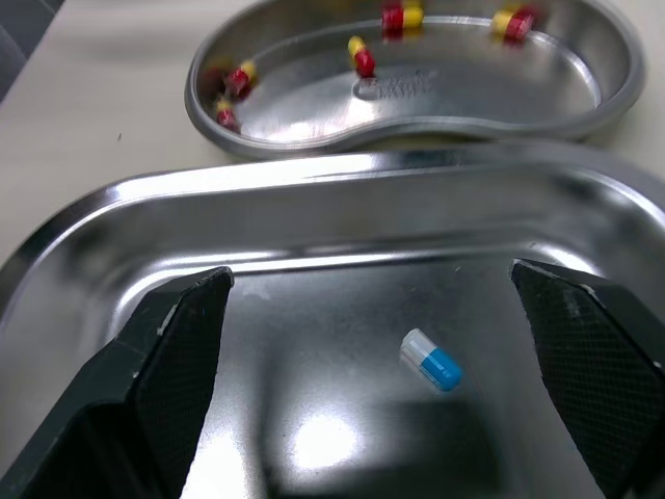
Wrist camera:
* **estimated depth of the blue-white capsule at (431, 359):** 120mm
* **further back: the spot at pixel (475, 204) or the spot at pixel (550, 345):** the spot at pixel (475, 204)
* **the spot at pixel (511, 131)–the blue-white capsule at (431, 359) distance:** 86mm
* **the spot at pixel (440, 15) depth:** 206mm
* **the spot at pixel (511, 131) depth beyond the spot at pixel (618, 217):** 23mm
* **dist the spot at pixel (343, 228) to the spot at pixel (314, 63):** 110mm
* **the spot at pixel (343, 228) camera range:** 139mm
